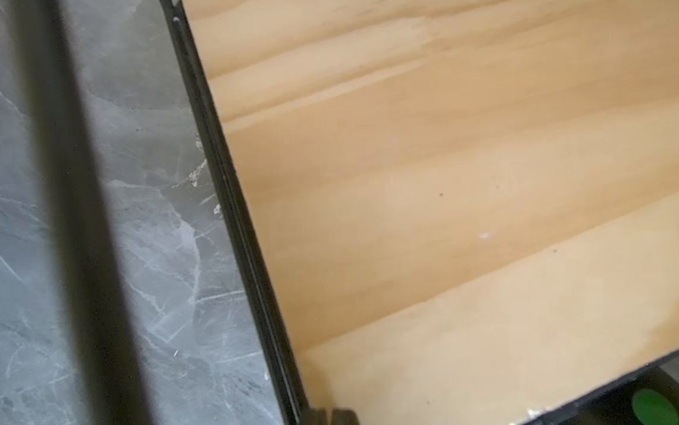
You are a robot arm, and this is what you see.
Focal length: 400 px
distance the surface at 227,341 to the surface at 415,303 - 6.9 inches
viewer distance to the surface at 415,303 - 4.6 inches
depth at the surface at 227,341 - 10.1 inches
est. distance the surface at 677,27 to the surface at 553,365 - 4.8 inches
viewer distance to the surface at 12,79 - 10.9 inches
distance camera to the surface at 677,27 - 5.8 inches
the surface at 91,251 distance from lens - 10.2 inches
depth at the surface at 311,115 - 5.0 inches
